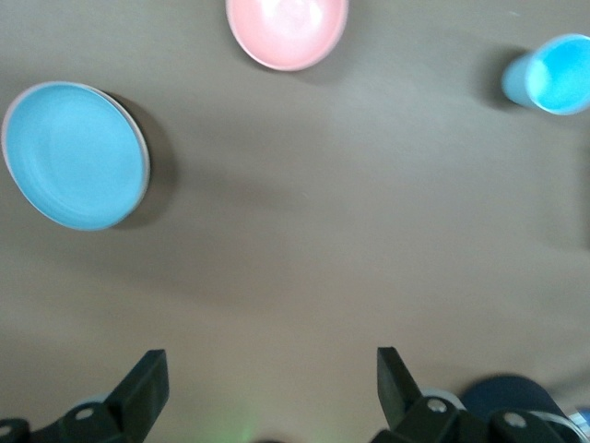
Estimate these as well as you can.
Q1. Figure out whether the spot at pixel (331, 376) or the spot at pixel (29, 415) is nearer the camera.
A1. spot at pixel (331, 376)

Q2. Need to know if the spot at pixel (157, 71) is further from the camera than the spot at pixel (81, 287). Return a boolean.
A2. false

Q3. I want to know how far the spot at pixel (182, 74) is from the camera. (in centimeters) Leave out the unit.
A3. 48.8

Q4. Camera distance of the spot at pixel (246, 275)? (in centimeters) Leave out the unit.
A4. 57.2

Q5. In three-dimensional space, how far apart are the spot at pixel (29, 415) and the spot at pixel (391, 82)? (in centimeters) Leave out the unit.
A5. 90.8

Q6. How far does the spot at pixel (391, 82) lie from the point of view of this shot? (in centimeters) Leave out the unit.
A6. 46.9

